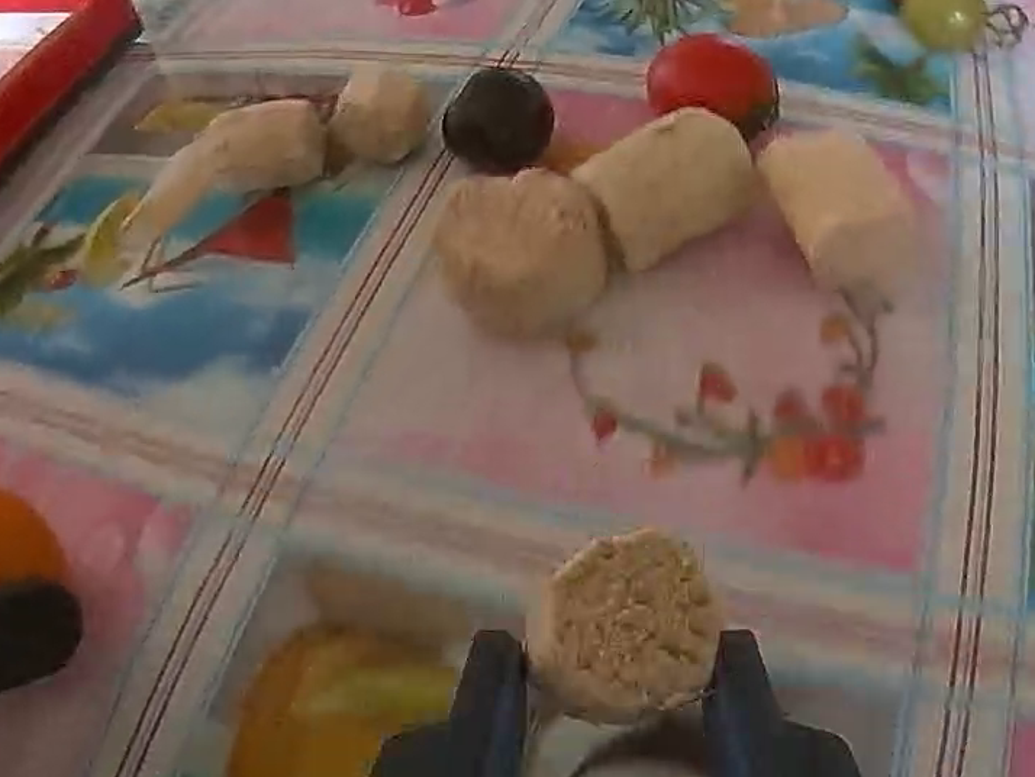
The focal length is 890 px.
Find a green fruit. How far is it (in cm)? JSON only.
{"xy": [944, 10], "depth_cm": 23.9}
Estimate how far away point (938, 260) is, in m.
0.203
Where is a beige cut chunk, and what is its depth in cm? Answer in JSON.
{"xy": [622, 638], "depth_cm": 11.4}
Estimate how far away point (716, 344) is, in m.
0.192
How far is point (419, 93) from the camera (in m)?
0.220
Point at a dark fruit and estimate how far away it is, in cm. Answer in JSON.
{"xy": [502, 115], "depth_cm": 21.2}
